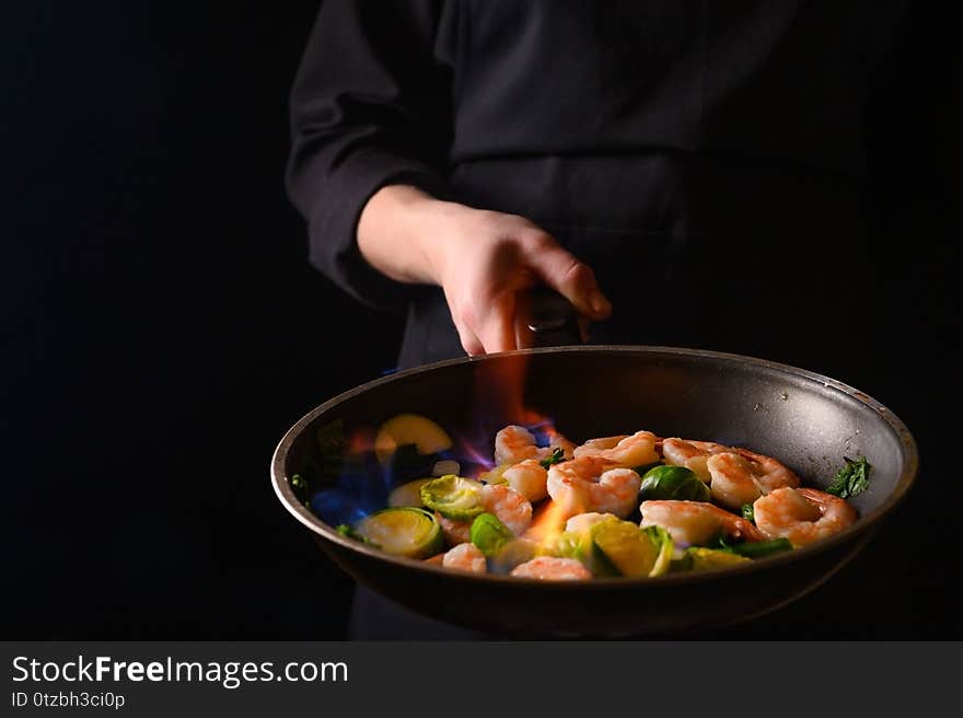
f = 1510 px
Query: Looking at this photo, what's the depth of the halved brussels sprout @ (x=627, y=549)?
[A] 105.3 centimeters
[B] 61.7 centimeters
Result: B
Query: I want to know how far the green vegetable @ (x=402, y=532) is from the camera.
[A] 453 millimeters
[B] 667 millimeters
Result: B
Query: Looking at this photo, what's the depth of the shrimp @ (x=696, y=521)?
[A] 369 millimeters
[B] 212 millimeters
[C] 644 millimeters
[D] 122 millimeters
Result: C
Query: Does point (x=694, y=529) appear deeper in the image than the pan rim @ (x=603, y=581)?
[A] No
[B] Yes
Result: B
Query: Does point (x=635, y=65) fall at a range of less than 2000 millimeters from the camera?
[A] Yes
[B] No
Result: A
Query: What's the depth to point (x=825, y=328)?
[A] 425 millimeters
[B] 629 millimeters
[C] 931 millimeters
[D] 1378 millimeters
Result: C
